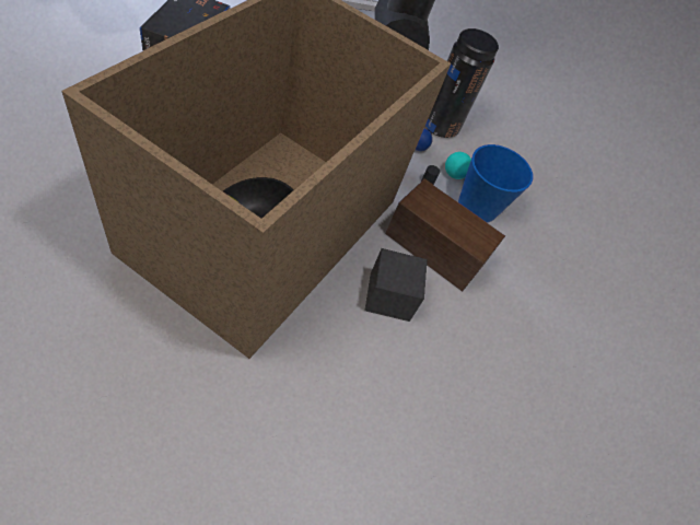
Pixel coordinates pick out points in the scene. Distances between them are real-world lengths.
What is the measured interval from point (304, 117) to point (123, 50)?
31.7 cm

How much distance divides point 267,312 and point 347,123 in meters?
0.286

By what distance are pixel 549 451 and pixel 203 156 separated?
1.666 feet

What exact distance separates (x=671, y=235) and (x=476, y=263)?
398 millimetres

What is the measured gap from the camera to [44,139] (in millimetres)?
640

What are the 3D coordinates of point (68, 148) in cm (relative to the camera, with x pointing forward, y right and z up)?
(64.0, -35.5, 14.4)

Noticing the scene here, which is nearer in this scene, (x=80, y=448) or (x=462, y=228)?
(x=80, y=448)

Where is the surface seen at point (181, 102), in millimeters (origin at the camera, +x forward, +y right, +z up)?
(506, -168, 159)

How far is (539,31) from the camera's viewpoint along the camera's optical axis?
106.5 centimetres

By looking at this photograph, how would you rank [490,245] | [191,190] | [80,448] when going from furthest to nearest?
[490,245]
[80,448]
[191,190]

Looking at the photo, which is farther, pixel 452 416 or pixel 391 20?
pixel 391 20

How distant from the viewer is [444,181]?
0.748 m

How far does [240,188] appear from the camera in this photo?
2.007 feet

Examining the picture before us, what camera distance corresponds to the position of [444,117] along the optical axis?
30.18 inches

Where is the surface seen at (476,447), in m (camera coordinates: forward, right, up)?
(0.529, 0.132, -0.193)

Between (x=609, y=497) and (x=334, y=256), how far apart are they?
0.387m

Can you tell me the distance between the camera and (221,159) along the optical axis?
2.081ft

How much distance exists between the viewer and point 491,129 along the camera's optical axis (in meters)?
0.841

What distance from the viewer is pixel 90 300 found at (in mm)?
534

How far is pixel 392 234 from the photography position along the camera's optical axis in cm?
65.8

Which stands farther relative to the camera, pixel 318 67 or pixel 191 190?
pixel 318 67

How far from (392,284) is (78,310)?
1.080ft

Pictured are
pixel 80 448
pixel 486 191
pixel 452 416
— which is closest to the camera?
pixel 80 448
